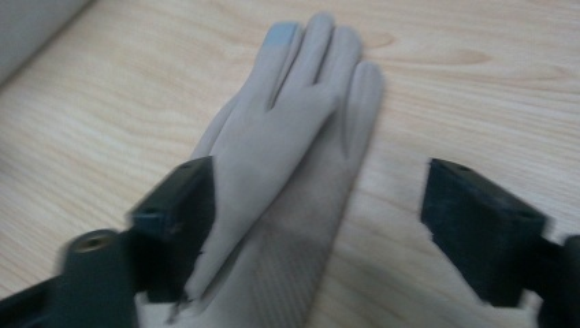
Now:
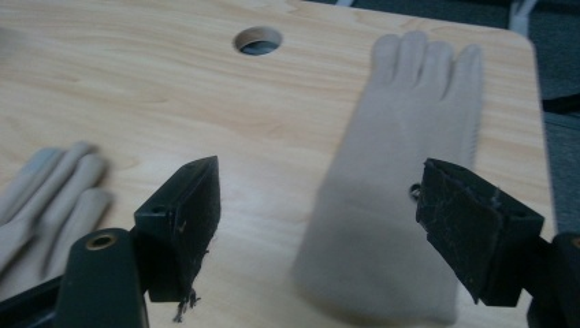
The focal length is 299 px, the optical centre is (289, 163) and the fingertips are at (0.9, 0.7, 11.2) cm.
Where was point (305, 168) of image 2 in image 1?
out of view
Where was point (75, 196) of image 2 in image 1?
[349, 69]
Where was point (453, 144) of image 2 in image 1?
out of view
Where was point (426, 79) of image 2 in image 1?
out of view
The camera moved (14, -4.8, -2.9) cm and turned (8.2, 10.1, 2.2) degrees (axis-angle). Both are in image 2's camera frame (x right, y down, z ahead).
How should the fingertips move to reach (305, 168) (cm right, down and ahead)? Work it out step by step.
Match in image 1: out of view, so can't triangulate
Depth: about 21.0 cm
Right of the camera = (x - centre x) * depth / focal length = (305 - 289) * 21.0 / 299 = 1.1 cm
Down from the camera = (y - centre y) * depth / focal length = (168 - 163) * 21.0 / 299 = 0.4 cm
Offset = (right, down, depth) - fingertips = (1.1, 0.4, 21.0) - (0.9, 0.7, 11.2) = (0.2, -0.3, 9.8) cm
Is that point where the fingertips would close? no
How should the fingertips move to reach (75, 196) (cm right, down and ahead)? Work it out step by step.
Match in image 1: (349, 69)
Lens distortion: small
Corrected for the turn = (349, 69) rotated by (-8.2, -10.1, -2.2) degrees = (292, 115)
Shift in x = 292 - 75 = 217 px
Pixels from centre = 292 - 289 = 3 px
Depth = (focal length * move right - pixels from centre * move ahead) / shift = (299 * 14 - 3 * (-2.9)) / 217 = (4186 - (-8.7)) / 217 = 4194.7 / 217 = 19.3 cm
Right of the camera = (x - centre x) * depth / focal length = (75 - 289) * 19.3 / 299 = -13.8 cm
Down from the camera = (y - centre y) * depth / focal length = (196 - 163) * 19.3 / 299 = 2.1 cm
Offset = (right, down, depth) - fingertips = (-13.8, 2.1, 19.3) - (0.9, 0.7, 11.2) = (-14.7, 1.4, 8.1) cm
Is that point where the fingertips would close? no
